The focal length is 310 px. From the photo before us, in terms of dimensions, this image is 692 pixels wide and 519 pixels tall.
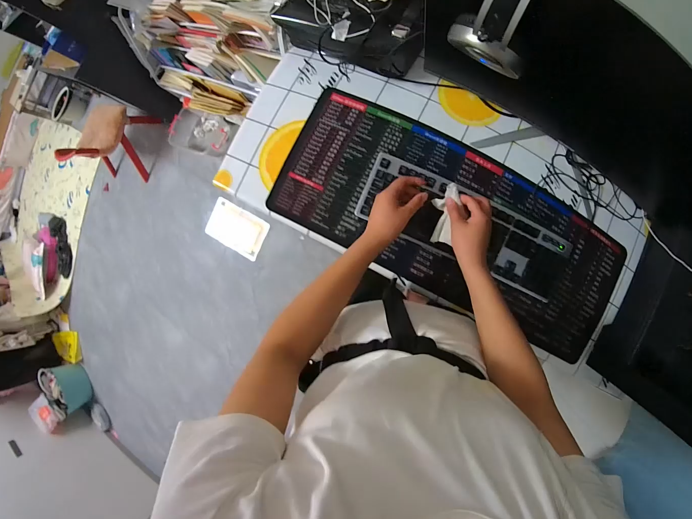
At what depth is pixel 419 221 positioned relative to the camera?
562 millimetres

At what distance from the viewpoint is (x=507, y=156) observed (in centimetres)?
53.1

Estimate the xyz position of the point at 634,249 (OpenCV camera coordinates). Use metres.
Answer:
(0.615, -0.027, 0.458)

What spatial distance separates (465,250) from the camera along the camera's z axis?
0.413 m

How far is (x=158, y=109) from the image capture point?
56.00 inches

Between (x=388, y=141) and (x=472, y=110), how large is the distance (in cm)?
18.8

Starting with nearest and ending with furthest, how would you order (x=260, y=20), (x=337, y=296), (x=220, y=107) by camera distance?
(x=337, y=296)
(x=260, y=20)
(x=220, y=107)

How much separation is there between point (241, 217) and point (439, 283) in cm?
383.9

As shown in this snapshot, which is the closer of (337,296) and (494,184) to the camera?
(337,296)

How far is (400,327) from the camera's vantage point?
388mm

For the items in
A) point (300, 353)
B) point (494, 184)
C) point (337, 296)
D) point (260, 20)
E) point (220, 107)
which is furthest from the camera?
point (220, 107)

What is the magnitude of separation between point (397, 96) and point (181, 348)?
1832 millimetres

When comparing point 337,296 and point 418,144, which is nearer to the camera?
point 337,296

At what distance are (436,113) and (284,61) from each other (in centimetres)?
38.6

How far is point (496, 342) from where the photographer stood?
1.153 ft

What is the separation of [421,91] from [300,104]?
0.845 ft

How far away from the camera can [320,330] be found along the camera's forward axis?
39.5cm

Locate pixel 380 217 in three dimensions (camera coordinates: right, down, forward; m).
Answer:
(0.049, -0.060, 0.445)

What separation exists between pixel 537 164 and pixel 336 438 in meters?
0.594

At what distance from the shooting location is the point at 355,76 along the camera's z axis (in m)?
0.596

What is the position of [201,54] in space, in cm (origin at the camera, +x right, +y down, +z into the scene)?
(-60.5, -81.9, 96.2)

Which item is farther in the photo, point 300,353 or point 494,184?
point 494,184

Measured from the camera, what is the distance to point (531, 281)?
52.8cm
